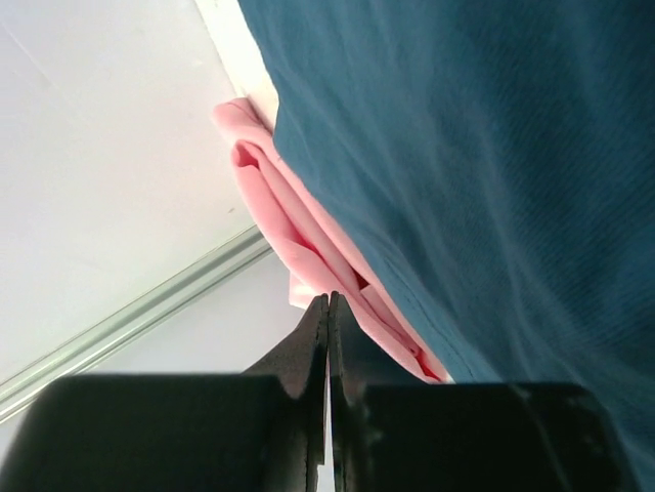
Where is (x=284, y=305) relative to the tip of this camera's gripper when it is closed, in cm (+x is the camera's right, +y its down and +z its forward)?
(-5.5, 4.9, 31.4)

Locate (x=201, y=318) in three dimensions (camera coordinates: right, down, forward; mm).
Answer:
(-153, 82, 464)

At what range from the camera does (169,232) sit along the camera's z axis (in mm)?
379

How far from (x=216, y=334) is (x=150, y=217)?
0.169 metres

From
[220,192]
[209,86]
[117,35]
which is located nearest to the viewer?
[117,35]

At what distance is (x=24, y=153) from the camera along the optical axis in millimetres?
231

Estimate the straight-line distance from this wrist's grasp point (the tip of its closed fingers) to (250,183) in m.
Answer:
0.104

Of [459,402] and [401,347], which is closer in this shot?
[459,402]

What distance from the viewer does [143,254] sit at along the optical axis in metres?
0.384

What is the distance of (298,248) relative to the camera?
0.211 metres

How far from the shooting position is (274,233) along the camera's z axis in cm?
22.1

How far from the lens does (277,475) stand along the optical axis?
0.130ft

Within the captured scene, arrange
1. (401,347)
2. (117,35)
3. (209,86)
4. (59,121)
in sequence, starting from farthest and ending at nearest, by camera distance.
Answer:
(209,86), (59,121), (117,35), (401,347)

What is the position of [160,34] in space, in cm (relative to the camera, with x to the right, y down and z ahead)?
(-9.7, -11.9, 22.2)

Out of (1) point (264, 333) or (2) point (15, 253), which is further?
(1) point (264, 333)

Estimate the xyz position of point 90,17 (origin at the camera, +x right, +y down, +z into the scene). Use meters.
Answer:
(-0.119, -0.113, 0.195)

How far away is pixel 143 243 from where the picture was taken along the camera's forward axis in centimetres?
36.9

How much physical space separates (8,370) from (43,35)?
1.239 feet

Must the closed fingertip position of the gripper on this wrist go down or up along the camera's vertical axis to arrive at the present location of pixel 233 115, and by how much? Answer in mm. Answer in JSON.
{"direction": "up", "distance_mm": 96}

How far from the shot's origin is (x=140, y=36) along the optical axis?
21.6 cm

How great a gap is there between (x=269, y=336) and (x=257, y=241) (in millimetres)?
109

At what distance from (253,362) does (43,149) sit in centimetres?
29.3

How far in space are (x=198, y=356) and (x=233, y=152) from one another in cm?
29.9

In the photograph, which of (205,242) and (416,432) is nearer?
(416,432)

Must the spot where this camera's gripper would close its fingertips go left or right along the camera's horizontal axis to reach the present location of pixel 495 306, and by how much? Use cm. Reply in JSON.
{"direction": "right", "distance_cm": 4.1}

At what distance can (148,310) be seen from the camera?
0.447m
